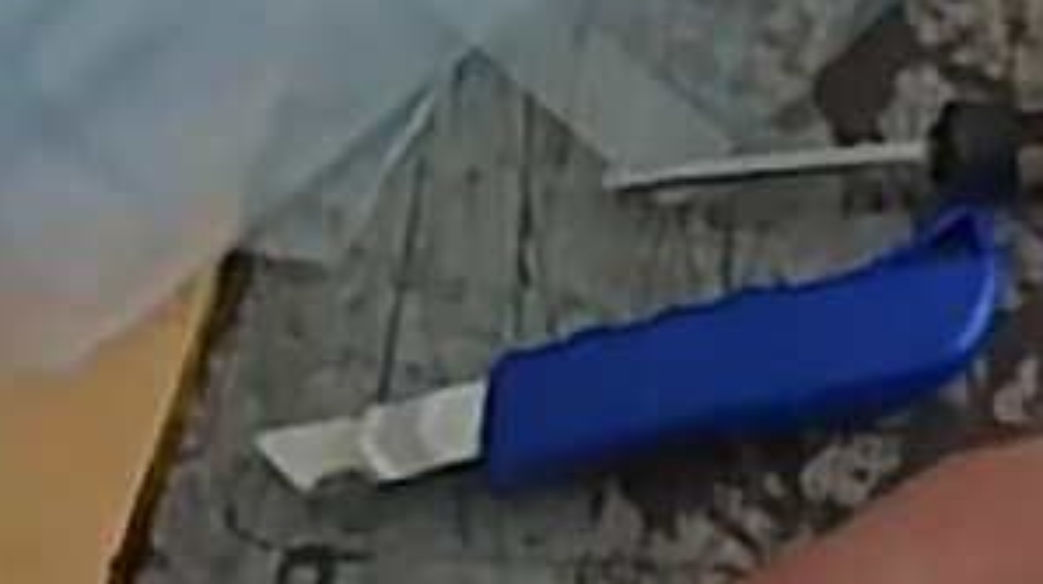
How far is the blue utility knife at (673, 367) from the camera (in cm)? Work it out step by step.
Edges: (297, 489), (1002, 264)
Physical size across the line of sight: about 17.6 cm
Apparent size = sqrt((1002 - 297)^2 + (489 - 264)^2) = 740 px
Focal length: about 2640 px
Distance from the camera = focal length * physical size / apparent size = 2640 * 17.6 / 740 = 62.8 cm
